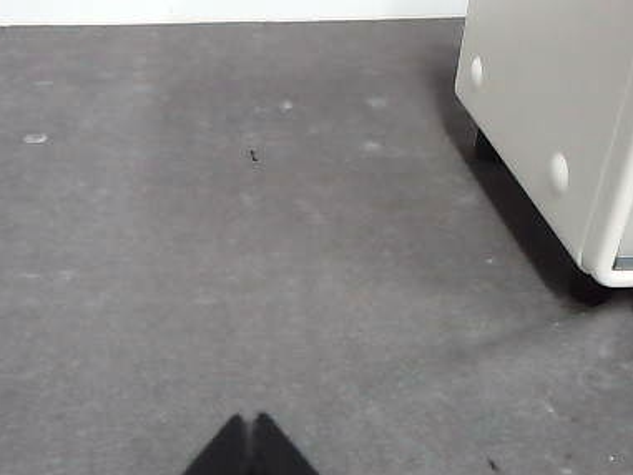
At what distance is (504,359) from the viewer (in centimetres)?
32.0

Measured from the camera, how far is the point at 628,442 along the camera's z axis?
0.285 metres

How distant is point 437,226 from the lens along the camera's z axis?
1.336 ft

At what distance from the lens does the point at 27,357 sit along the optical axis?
0.304m

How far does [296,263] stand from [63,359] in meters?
0.122

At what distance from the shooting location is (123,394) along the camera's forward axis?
288 millimetres

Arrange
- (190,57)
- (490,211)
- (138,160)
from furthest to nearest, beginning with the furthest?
1. (190,57)
2. (138,160)
3. (490,211)

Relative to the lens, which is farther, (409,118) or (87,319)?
(409,118)

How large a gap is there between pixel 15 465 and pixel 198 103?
333 mm

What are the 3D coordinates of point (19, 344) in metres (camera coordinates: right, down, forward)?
(-0.126, 0.045, 0.309)

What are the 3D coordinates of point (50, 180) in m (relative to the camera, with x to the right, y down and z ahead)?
(-0.156, -0.034, 0.433)

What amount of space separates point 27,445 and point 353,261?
0.581 ft

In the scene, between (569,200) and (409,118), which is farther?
(409,118)

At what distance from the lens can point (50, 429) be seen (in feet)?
0.891

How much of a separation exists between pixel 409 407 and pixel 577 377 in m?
0.072

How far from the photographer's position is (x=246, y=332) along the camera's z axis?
32.5 cm

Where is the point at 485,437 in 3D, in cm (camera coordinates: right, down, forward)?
(6.2, 7.4, 28.2)

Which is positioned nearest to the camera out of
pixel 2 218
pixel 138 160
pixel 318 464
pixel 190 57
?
pixel 318 464

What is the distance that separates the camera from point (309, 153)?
1.561 ft

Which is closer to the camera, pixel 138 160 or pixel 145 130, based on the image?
pixel 138 160

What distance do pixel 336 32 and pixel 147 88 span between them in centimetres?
20.4

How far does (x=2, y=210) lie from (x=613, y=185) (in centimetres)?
30.3

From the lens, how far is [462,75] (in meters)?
0.476
